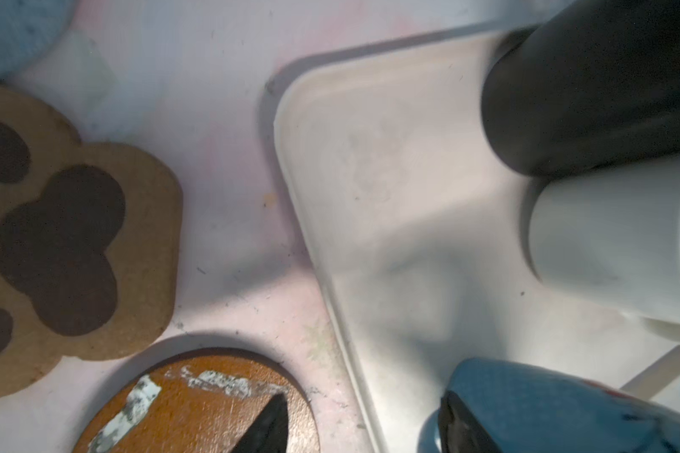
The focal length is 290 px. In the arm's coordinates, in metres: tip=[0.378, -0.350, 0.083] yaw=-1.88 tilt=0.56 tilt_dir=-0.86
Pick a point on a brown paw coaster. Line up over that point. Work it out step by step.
Brown paw coaster: pixel (215, 412)
Where the gripper would land: (321, 336)
Error right in the image ~ -0.052 m
Error up in the image ~ -0.026 m
Image right, in the arm's axes = (cos(yaw), sin(yaw)) = (cos(-1.88), sin(-1.88)) = (-0.304, -0.953)
Image up, in the arm's axes = (-sin(yaw), cos(yaw)) = (0.953, -0.304)
Move = error right * image right + error up * image up = -0.052 * (-0.304, -0.953) + (-0.026) * (0.953, -0.304) = (-0.009, 0.057) m
Target = tip + move = (0.378, -0.350) + (-0.009, 0.057) = (0.369, -0.293) m
Distance to move = sqrt((-0.009)**2 + 0.057**2) = 0.058 m
Lined up before the move (within 0.02 m)? 0.058 >= 0.02, so no
